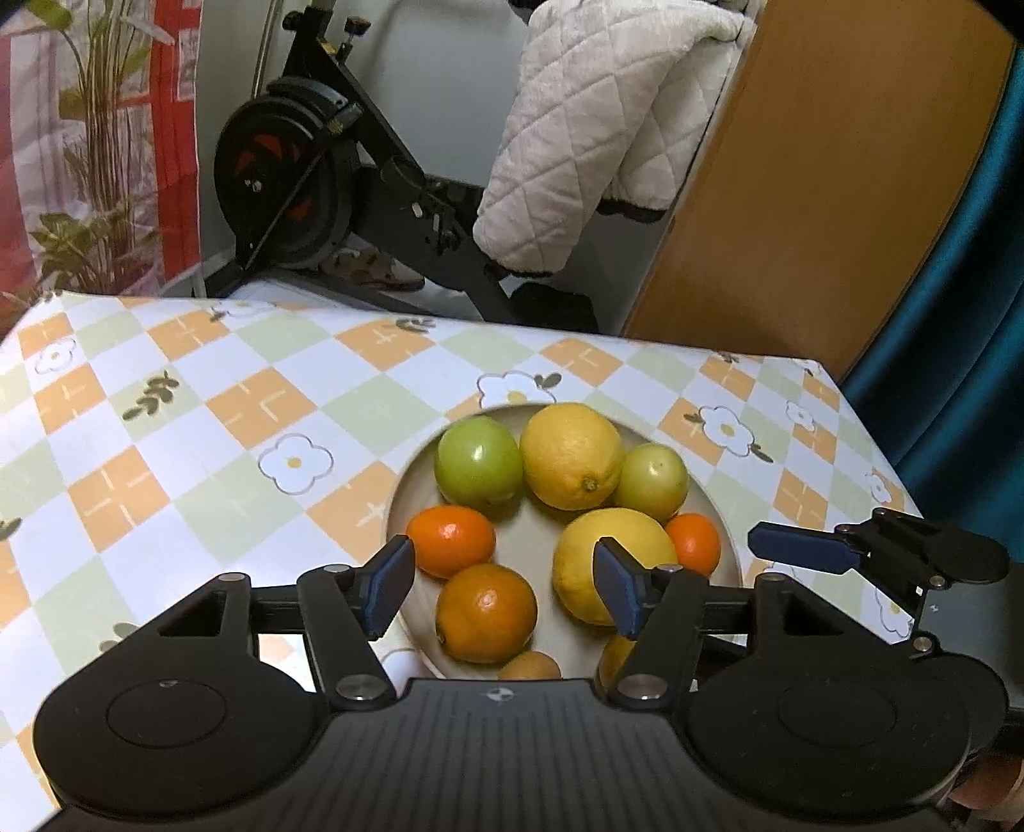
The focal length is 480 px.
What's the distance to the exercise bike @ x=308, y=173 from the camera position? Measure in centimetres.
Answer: Around 88.9 cm.
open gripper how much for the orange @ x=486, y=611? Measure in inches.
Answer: Around 1.6 in, I'd say.
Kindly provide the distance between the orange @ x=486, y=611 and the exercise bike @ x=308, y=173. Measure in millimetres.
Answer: ~1051 mm
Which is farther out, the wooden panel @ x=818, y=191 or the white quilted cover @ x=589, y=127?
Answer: The farther one is the white quilted cover.
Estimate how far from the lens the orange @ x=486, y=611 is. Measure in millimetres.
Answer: 180 mm, roughly.
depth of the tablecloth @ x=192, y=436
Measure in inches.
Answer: Maybe 9.7 in.
